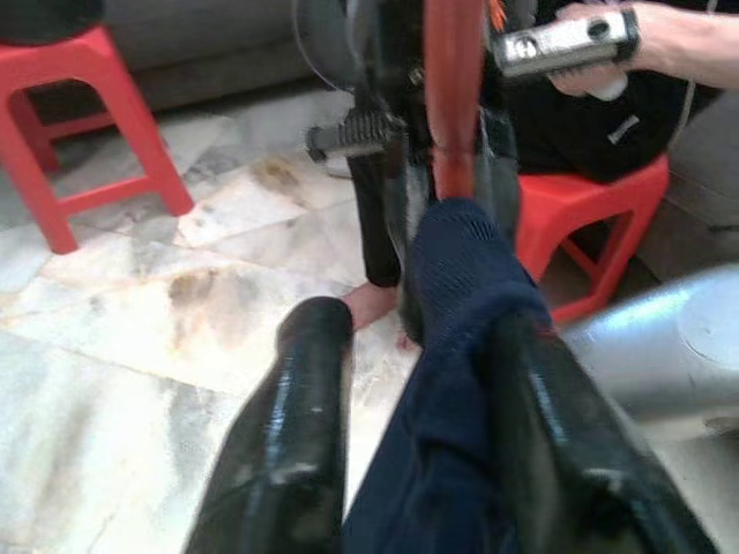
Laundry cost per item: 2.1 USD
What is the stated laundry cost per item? The stated laundry cost is 2.1 USD per item.
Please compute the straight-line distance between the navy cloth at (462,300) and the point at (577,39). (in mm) 101 mm
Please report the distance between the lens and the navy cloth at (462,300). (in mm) 86 mm
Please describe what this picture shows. The picture shows dark gripper fingers with a dark blue fabric item between them, above a marble-patterned floor with red stools and a person's hand holding a device in the background.
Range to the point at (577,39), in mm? 137 mm
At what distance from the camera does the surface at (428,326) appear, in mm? 91 mm
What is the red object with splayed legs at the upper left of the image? It is a stool.
